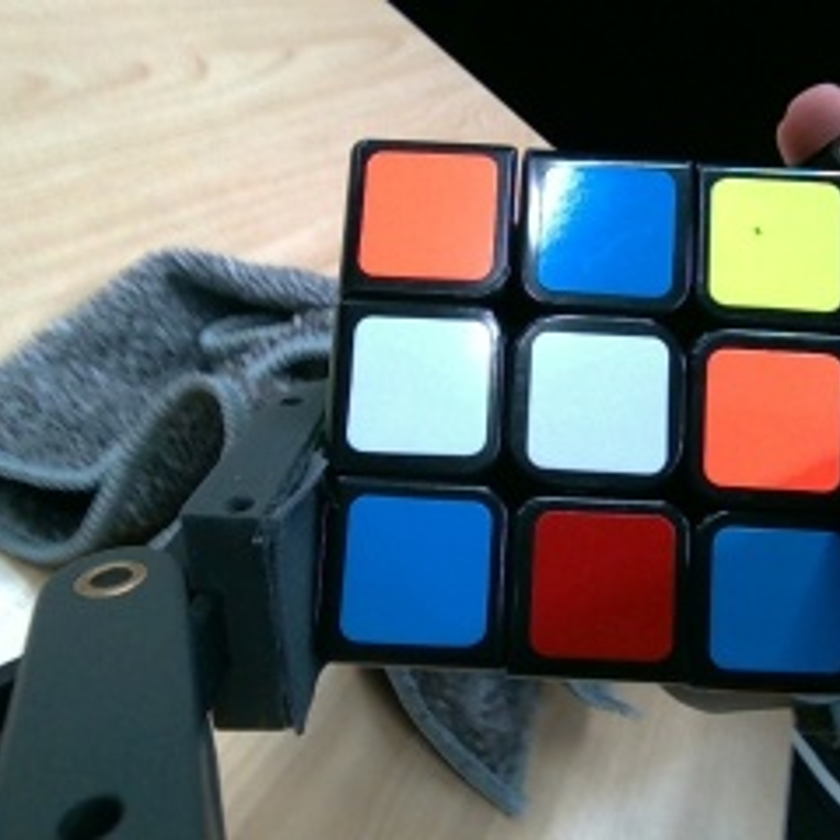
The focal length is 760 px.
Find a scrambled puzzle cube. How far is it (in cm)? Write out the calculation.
Location: (593, 404)
Opposite edges: (585, 678), (618, 157)
Size in the image = sqrt((618 - 585)**2 + (678 - 157)**2) = 522 px
Actual size ~ 6.0 cm
Depth = focal length * actual size / size in the image = 760 * 6.0 / 522 = 8.7 cm
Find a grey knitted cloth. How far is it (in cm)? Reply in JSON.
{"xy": [68, 449], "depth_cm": 17.3}
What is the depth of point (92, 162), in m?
0.25
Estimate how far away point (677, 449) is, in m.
0.09
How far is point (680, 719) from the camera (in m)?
0.24
